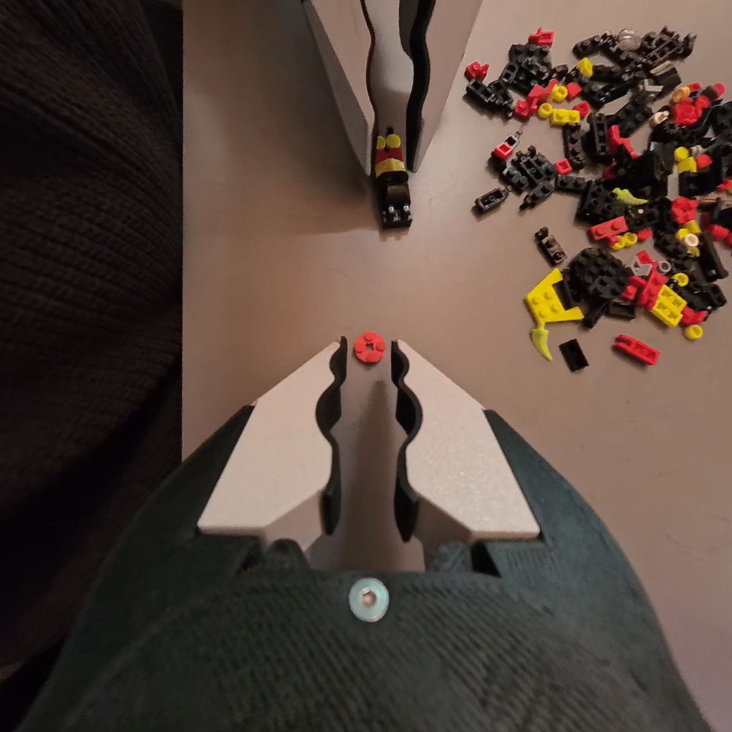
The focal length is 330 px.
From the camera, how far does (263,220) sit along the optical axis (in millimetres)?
178

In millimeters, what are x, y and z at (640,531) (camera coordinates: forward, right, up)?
(166, 141, -85)

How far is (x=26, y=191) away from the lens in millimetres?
111

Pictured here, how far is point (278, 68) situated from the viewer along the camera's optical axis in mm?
192

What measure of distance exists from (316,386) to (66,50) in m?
0.144

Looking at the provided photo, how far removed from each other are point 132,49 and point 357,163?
0.104 meters

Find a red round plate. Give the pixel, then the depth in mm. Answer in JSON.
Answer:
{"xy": [369, 347], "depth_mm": 172}

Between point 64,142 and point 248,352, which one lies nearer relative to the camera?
point 64,142

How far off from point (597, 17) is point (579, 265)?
6.87 inches

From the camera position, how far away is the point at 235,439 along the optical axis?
0.273ft

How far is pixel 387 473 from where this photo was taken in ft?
0.535

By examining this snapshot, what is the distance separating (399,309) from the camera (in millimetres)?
176

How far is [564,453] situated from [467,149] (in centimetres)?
17.9

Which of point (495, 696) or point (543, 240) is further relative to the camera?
point (543, 240)

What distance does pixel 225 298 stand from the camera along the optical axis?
0.560 ft

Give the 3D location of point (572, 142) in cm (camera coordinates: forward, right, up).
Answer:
(19.5, 12.2, 13.2)

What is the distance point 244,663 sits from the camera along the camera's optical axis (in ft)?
0.141
